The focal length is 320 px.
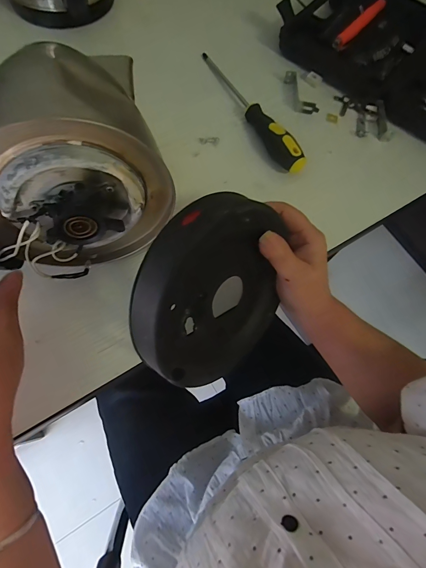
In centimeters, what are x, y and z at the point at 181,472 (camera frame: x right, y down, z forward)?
(-4.4, 26.2, 44.2)

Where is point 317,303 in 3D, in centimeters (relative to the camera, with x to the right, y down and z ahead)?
(9.3, 1.8, 28.6)

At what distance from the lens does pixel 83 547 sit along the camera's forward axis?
0.802 metres

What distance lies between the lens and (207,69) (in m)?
0.435

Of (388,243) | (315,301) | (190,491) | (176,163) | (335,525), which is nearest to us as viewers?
(335,525)

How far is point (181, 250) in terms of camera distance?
19.1 cm

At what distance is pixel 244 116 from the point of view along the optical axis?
40.3 centimetres

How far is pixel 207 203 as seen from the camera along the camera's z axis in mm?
209

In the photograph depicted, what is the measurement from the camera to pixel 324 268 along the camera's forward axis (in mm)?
280

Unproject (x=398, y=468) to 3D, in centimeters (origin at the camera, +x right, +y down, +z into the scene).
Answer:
(12.9, 12.9, 22.3)

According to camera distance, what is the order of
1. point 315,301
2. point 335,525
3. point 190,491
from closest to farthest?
point 335,525 → point 315,301 → point 190,491

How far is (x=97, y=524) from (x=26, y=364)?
0.806m

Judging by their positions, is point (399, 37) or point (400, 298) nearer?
point (399, 37)

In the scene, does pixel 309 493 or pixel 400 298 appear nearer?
pixel 309 493

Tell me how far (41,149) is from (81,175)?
0.107 ft

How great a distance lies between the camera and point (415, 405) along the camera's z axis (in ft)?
0.912

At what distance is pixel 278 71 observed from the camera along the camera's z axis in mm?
443

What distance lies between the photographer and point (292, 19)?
44.0cm

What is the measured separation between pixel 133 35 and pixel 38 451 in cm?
97.3

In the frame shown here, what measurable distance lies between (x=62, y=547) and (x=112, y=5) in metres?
1.124

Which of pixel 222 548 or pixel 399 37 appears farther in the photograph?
pixel 399 37

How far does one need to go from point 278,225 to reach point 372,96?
1.003ft

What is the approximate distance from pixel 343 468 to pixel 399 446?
0.047 meters
